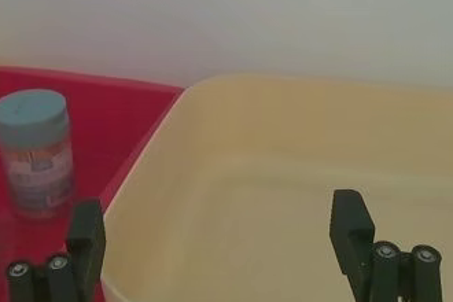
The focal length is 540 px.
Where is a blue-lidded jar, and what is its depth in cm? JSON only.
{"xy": [30, 118], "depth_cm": 34.4}
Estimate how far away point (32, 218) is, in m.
0.376
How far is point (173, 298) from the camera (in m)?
0.324
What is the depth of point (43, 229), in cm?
37.2
